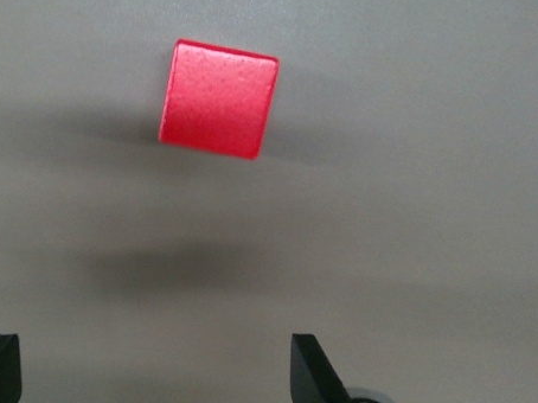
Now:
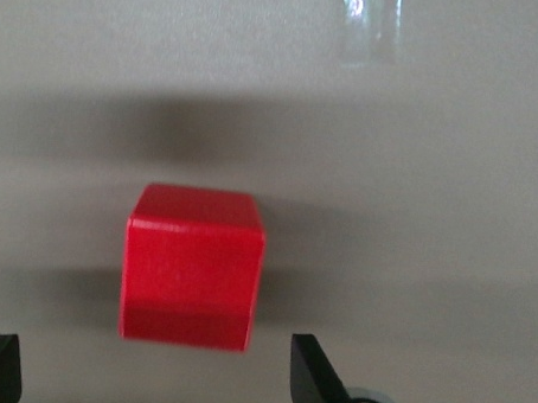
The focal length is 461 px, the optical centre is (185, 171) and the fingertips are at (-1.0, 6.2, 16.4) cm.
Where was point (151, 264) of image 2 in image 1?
[189, 81]
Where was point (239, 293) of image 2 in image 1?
[256, 109]
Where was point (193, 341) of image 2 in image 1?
[216, 149]
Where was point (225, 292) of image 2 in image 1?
[245, 107]
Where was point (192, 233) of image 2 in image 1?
[223, 57]
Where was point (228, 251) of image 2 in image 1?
[249, 74]
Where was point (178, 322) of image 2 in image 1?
[206, 132]
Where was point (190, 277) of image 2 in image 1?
[218, 94]
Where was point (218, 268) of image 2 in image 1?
[241, 88]
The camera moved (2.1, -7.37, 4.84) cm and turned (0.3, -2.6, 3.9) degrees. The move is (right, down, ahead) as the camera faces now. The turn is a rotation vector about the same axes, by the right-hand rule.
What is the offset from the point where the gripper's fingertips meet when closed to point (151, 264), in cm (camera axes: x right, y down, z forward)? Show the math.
Same point in image 1: (189, 81)
Lens distortion: small
Corrected for the turn = (189, 81) rotated by (-0.3, 2.6, -3.9) degrees = (204, 83)
Disparity in y = 83 - 264 = -181 px
Pixels from centre = 83 - 171 = -88 px
Depth = (focal length * move down - pixels from centre * move ahead) / disparity = (461 * (-7.37) - (-88) * 4.84) / (-181) = (-3397.57 - (-425.92)) / (-181) = -2971.65 / (-181) = 16.4 cm
Right of the camera = (x - centre x) * depth / focal length = (151 - 185) * 16.4 / 461 = -1.2 cm
Down from the camera = (y - centre y) * depth / focal length = (264 - 171) * 16.4 / 461 = 3.3 cm
Offset = (right, down, depth) - fingertips = (-1.2, 3.3, 16.4) - (-1.0, 6.2, 16.4) = (-0.2, -2.9, 0.0) cm
Between the fingers? no
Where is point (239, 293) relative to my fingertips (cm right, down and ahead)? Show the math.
Same point in image 1: (256, 109)
Lens distortion: small
Corrected for the turn = (256, 109) rotated by (-0.3, 2.6, -3.9) degrees = (273, 106)
Disparity in y = 106 - 293 = -187 px
Pixels from centre = 106 - 171 = -65 px
Depth = (focal length * move down - pixels from centre * move ahead) / disparity = (461 * (-7.37) - (-65) * 4.84) / (-187) = (-3397.57 - (-314.6)) / (-187) = -3082.97 / (-187) = 16.5 cm
Right of the camera = (x - centre x) * depth / focal length = (239 - 185) * 16.5 / 461 = 1.9 cm
Down from the camera = (y - centre y) * depth / focal length = (293 - 171) * 16.5 / 461 = 4.4 cm
Offset = (right, down, depth) - fingertips = (1.9, 4.4, 16.5) - (-1.0, 6.2, 16.4) = (2.9, -1.8, 0.1) cm
Between the fingers? maybe
